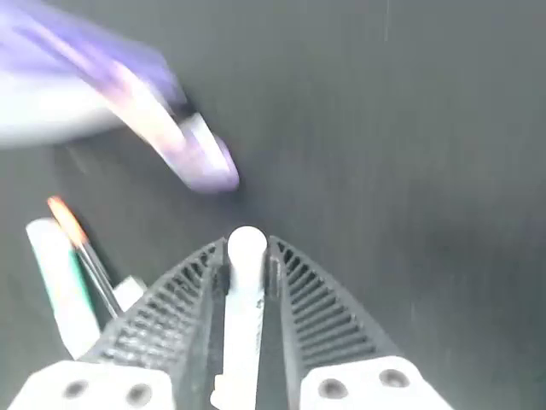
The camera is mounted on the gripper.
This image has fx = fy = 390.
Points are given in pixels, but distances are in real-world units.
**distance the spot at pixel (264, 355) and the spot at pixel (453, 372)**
10.6 centimetres

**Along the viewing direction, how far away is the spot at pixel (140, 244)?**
27.4 centimetres

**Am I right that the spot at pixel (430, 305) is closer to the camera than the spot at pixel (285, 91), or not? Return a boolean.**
true

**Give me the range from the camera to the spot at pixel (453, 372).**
21.5 centimetres

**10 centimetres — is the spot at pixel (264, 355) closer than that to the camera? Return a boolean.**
false

